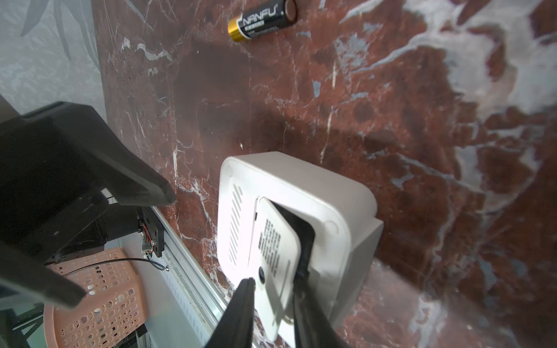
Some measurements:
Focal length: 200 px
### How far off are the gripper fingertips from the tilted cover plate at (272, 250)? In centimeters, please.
approx 1.6cm

